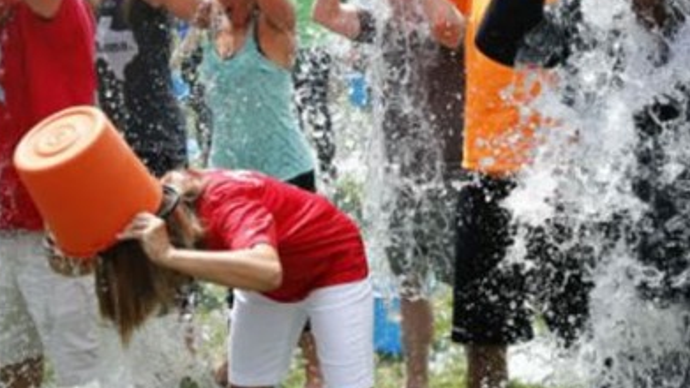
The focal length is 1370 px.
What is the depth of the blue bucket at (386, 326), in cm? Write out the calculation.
Edge pixels: (386, 299), (388, 356)
Physical size ~ 23.5 cm
Apparent size = sqrt((388 - 386)**2 + (356 - 299)**2) = 57 px
Distance = focal length * physical size / apparent size = 1370 * 23.5 / 57 = 564.8 cm
